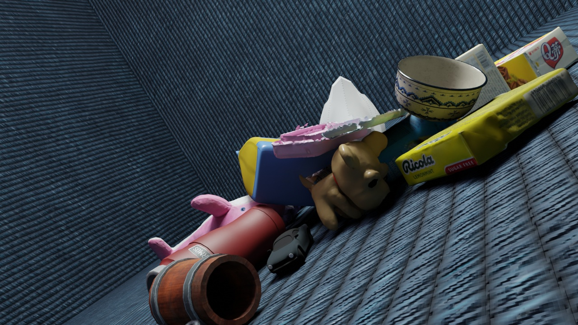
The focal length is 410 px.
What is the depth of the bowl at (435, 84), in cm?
55.9
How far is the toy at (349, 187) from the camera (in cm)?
51.4
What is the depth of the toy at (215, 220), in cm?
74.4
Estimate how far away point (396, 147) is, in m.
0.572
